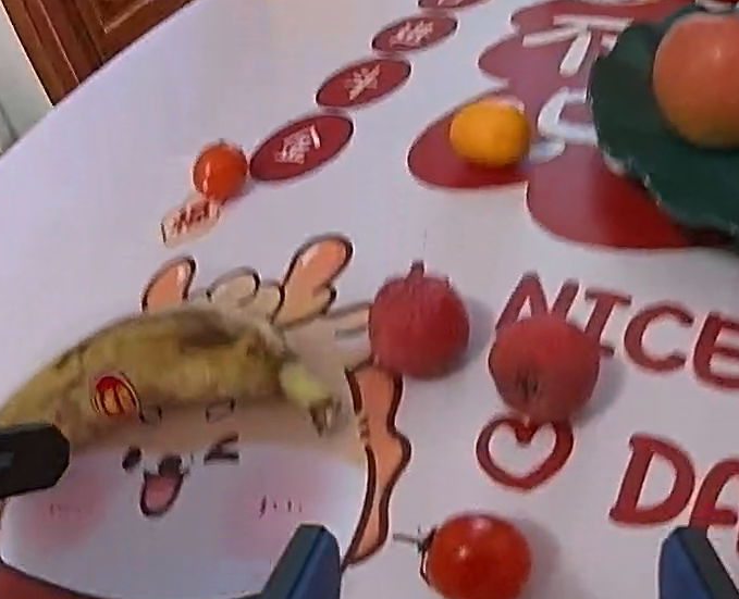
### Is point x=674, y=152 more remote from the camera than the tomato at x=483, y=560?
Yes.

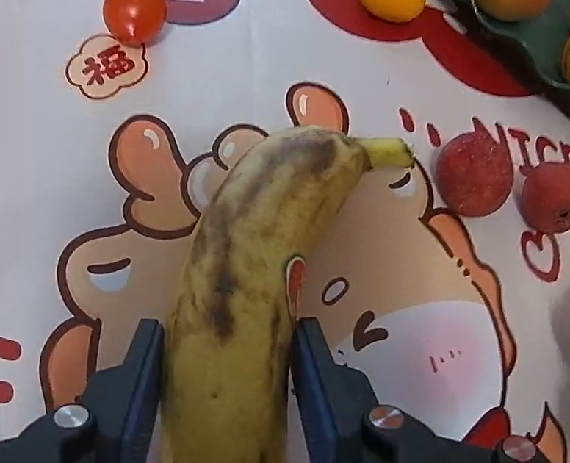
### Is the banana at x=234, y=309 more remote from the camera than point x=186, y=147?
No.

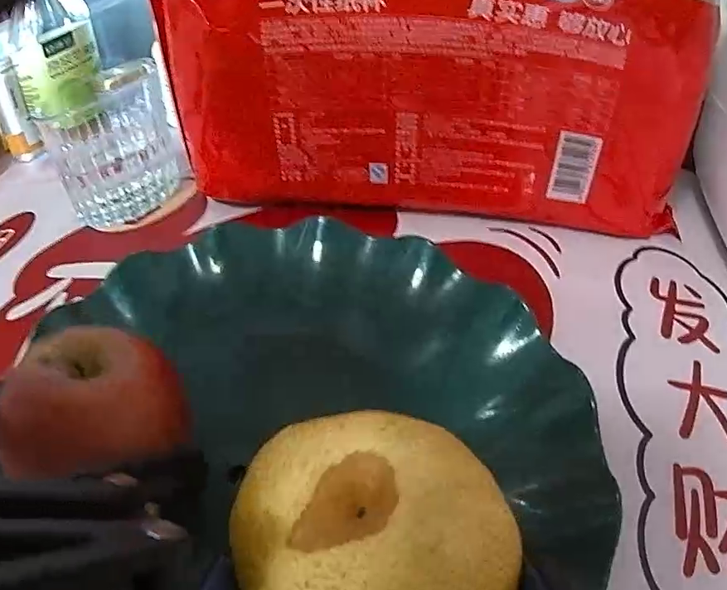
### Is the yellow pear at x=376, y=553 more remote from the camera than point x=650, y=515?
No.

